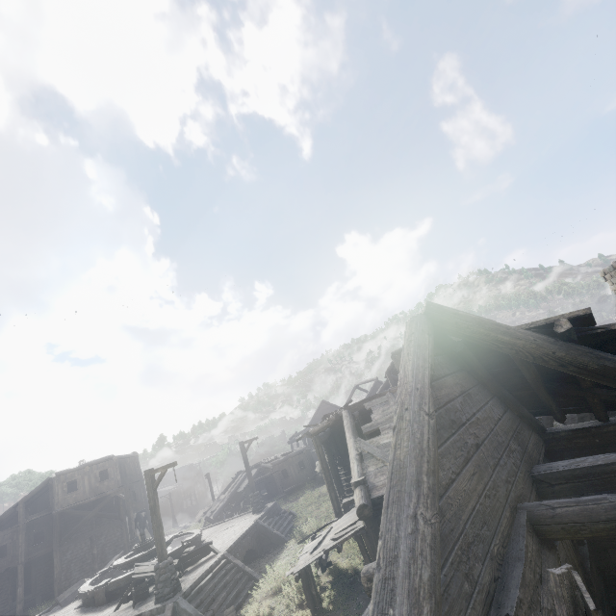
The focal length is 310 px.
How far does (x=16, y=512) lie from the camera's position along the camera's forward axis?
26406mm

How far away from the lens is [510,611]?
2.75 metres

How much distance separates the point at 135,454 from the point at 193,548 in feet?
68.5

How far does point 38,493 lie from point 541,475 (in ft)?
133

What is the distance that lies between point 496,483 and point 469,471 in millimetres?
756

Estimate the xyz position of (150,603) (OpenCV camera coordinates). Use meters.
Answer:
(-6.32, 11.85, 12.38)

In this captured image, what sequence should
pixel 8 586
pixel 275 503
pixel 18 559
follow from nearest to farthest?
pixel 275 503 < pixel 18 559 < pixel 8 586

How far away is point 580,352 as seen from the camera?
4566mm

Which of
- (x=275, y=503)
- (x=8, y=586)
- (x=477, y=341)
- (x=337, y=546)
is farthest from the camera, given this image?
(x=8, y=586)

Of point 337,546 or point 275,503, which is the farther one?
point 275,503

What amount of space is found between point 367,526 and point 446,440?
8.86 m

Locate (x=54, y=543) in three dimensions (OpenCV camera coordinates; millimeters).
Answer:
(-21654, 20092, 26297)

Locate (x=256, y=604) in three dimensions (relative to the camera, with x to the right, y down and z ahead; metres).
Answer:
(-1.99, 11.48, 11.91)

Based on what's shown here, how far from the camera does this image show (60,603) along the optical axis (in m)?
16.8

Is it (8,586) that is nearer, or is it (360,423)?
(360,423)

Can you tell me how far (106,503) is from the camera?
96.5 feet

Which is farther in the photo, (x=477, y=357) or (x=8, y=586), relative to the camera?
(x=8, y=586)

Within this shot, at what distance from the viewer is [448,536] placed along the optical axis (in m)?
2.93

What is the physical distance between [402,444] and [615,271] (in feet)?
86.8

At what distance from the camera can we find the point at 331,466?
18062 millimetres

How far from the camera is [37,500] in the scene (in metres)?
31.9

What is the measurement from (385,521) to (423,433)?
0.92m

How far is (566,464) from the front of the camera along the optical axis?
5254 millimetres
